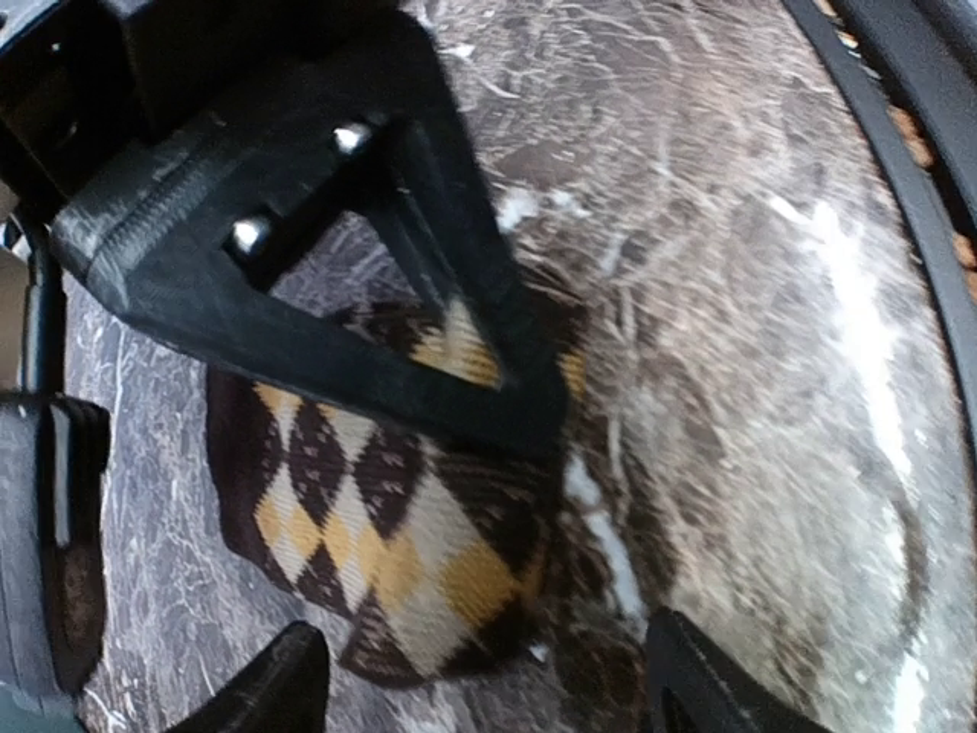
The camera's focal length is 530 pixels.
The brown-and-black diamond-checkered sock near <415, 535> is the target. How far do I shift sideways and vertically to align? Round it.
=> Left 1 cm / up 2 cm
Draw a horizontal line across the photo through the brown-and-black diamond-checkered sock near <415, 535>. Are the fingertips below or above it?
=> Below
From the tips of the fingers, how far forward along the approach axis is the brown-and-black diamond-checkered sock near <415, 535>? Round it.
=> 1 cm
